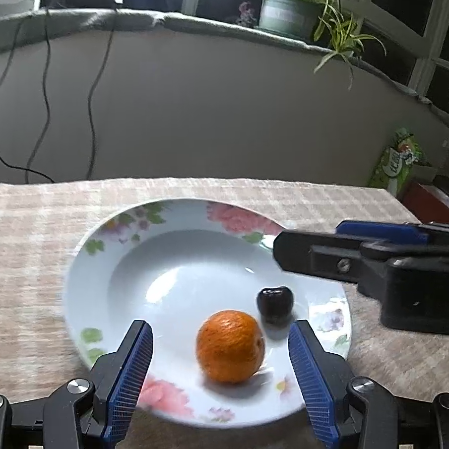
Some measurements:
### What's the actual width across the dark cherry located at (275, 305) (m)? Tell me briefly.
0.024 meters or so.

### Could you estimate how far the white floral plate located at (128, 246) is from the camera (m)? Tell me briefly.
Estimated at 0.204 meters.

### So how far away from us is the potted plant located at (291, 8) in this picture (m)? Tell me briefly.
I'd say 0.501 meters.

